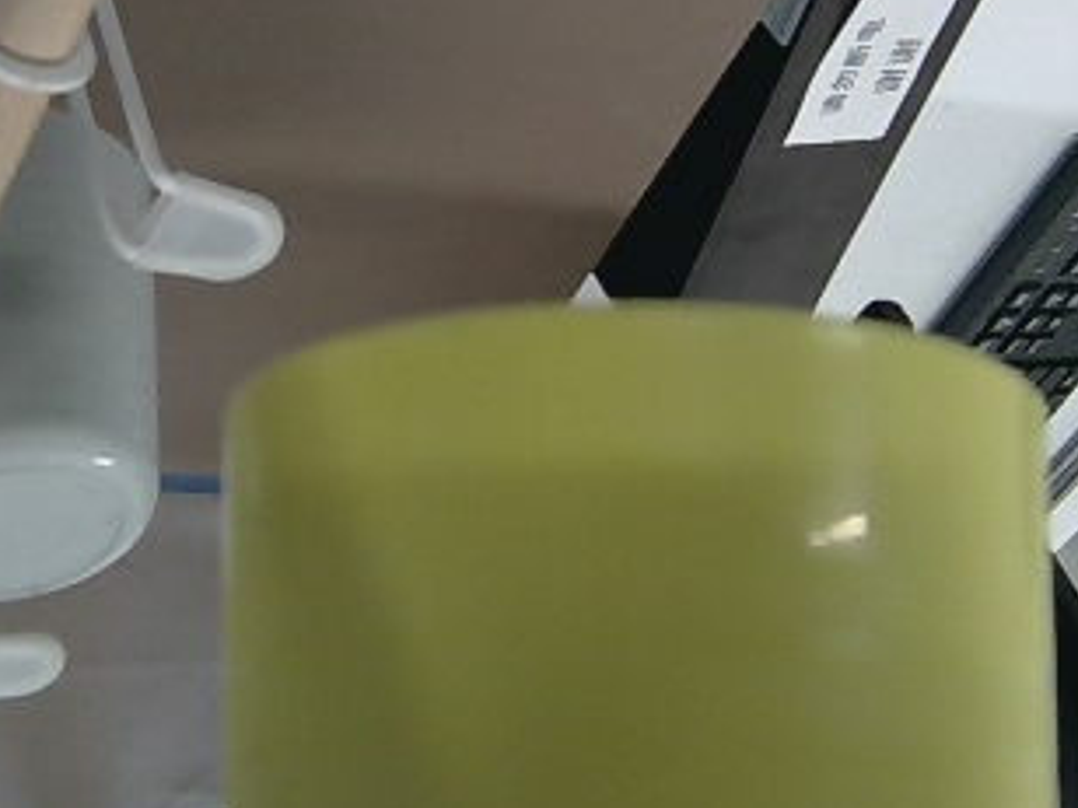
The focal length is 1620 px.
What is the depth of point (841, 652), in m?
0.115
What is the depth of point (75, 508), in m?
0.309
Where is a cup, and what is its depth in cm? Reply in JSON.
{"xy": [645, 613], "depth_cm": 11.3}
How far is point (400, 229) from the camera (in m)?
0.536
